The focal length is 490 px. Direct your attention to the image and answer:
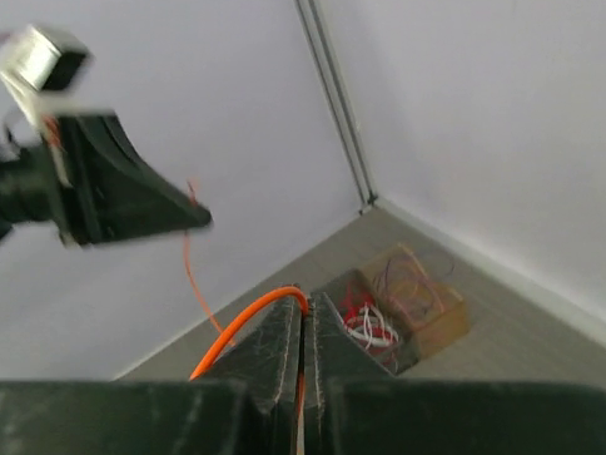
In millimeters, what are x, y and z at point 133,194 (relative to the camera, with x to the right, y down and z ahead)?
(-126, -24, 367)

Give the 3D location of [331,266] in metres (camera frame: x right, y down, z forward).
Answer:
(0.049, 0.068, 0.853)

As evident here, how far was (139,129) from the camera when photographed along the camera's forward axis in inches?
29.60

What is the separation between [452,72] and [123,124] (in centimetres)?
47.4

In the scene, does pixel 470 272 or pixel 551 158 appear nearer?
pixel 551 158

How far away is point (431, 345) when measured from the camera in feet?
2.085

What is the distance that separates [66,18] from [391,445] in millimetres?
754

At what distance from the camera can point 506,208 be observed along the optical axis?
0.660 m

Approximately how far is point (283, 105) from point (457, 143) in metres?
0.315

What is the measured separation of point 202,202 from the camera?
33.44 inches

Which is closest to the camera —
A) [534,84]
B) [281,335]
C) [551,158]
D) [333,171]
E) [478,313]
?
[281,335]

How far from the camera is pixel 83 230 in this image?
1.201 feet

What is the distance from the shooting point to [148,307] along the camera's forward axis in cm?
88.0

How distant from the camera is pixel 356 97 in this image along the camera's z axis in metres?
0.847

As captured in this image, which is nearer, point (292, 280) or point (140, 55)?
point (140, 55)

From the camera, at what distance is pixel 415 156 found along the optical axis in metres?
0.792

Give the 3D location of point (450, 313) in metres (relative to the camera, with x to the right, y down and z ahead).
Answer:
(0.187, 0.110, 0.617)

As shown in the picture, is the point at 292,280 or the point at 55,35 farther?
the point at 292,280

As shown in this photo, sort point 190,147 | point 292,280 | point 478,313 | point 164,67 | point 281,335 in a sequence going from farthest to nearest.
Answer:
point 292,280
point 190,147
point 164,67
point 478,313
point 281,335

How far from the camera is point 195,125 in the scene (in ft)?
2.594

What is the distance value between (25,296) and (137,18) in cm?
45.6

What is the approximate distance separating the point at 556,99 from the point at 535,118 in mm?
39

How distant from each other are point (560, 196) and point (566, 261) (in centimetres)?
10.1
